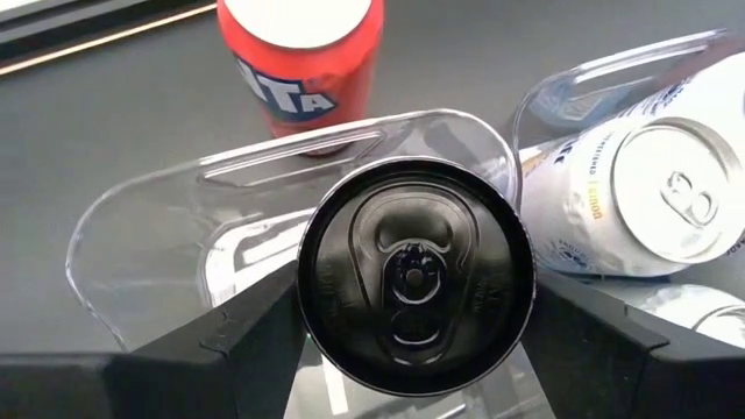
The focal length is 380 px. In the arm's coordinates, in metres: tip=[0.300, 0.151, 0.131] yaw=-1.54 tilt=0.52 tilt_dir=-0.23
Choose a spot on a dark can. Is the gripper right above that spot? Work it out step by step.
Dark can: pixel (417, 268)
Where the gripper would land: (410, 278)
Gap right in the picture: about -0.003 m
Gap up in the picture: about 0.003 m
Picture right, in the arm's axes = (cos(yaw), sin(yaw)) = (cos(-1.54), sin(-1.54)) = (0.031, -1.000)
Picture up, in the arm's axes = (-sin(yaw), cos(yaw)) = (1.000, 0.031)
Move = gap right * picture right + gap up * picture up = -0.003 * (0.031, -1.000) + 0.003 * (1.000, 0.031) = (0.003, 0.003) m
Target = tip + move = (0.300, 0.151) + (0.003, 0.003) = (0.303, 0.154) m
Length of the move = sqrt(0.003^2 + 0.003^2) = 0.004 m
Lined up (within 0.02 m)? 0.004 < 0.02, so yes
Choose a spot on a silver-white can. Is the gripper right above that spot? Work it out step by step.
Silver-white can: pixel (632, 210)
Where the gripper would land: (410, 278)
Gap right in the picture: about 0.084 m
Gap up in the picture: about 0.023 m
Picture right, in the arm's axes = (cos(yaw), sin(yaw)) = (cos(-1.54), sin(-1.54)) = (0.031, -1.000)
Picture up, in the arm's axes = (-sin(yaw), cos(yaw)) = (1.000, 0.031)
Move = gap right * picture right + gap up * picture up = 0.084 * (0.031, -1.000) + 0.023 * (1.000, 0.031) = (0.026, -0.083) m
Target = tip + move = (0.300, 0.151) + (0.026, -0.083) = (0.326, 0.068) m
Length of the move = sqrt(0.026^2 + (-0.083)^2) = 0.087 m
Lined up (within 0.02 m)? 0.087 >= 0.02, so no
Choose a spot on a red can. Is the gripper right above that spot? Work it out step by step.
Red can: pixel (304, 42)
Where the gripper would land: (410, 278)
Gap right in the picture: about -0.034 m
Gap up in the picture: about 0.081 m
Picture right, in the arm's axes = (cos(yaw), sin(yaw)) = (cos(-1.54), sin(-1.54)) = (0.031, -1.000)
Picture up, in the arm's axes = (-sin(yaw), cos(yaw)) = (1.000, 0.031)
Move = gap right * picture right + gap up * picture up = -0.034 * (0.031, -1.000) + 0.081 * (1.000, 0.031) = (0.080, 0.037) m
Target = tip + move = (0.300, 0.151) + (0.080, 0.037) = (0.380, 0.188) m
Length of the move = sqrt(0.080^2 + 0.037^2) = 0.088 m
Lined up (within 0.02 m)? 0.088 >= 0.02, so no
